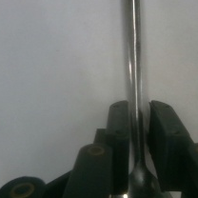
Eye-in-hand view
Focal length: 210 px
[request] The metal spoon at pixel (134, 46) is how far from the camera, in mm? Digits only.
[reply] 116
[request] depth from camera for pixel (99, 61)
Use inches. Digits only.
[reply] 4.6
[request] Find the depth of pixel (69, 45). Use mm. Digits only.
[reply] 120
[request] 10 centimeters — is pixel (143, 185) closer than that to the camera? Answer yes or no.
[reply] yes
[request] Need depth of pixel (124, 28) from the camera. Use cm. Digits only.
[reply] 11.8
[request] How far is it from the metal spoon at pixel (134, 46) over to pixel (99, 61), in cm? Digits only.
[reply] 2.2
